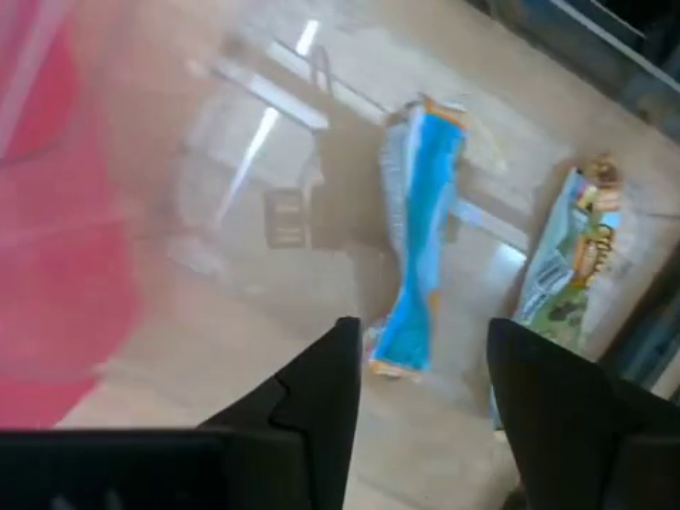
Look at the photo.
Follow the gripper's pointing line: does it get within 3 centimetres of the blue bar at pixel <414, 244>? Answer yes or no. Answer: Yes
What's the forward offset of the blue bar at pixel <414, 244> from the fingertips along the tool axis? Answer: Approx. 10.2 centimetres
